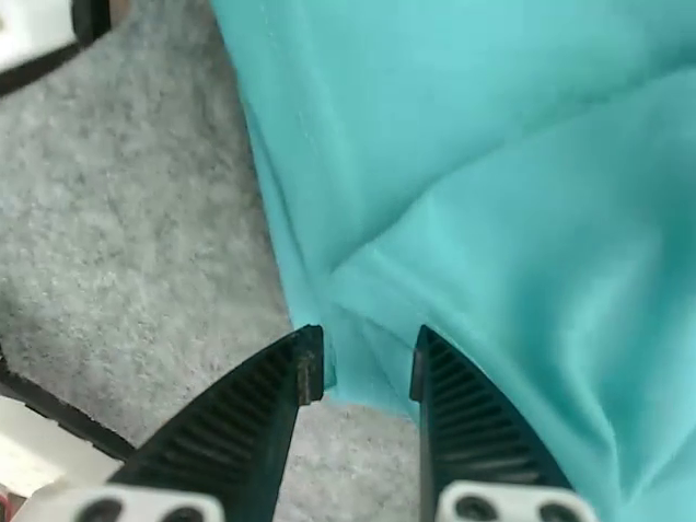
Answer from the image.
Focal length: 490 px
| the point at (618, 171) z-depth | 10.8 cm |
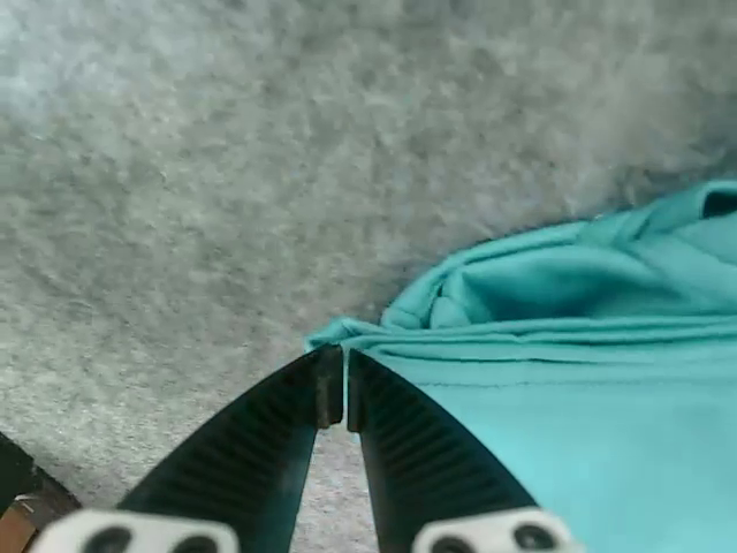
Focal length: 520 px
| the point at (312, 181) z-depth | 12.1 cm |
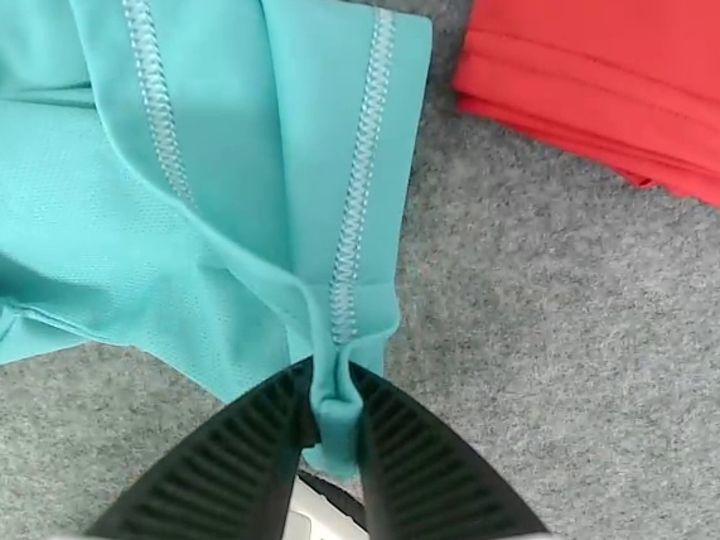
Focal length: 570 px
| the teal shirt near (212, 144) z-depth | 16.2 cm |
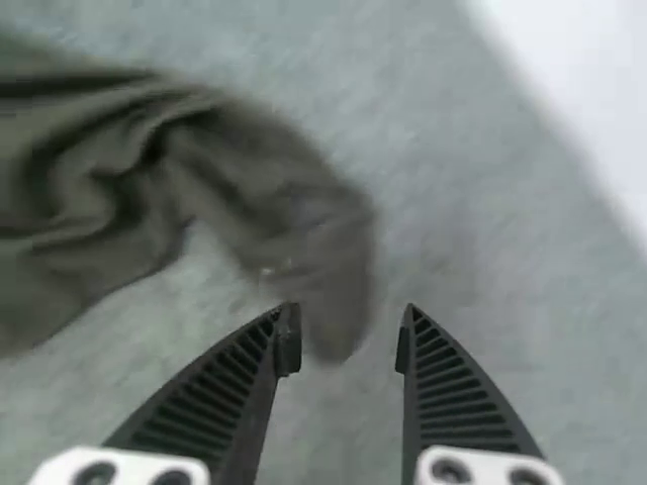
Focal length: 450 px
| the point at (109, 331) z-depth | 23.7 cm |
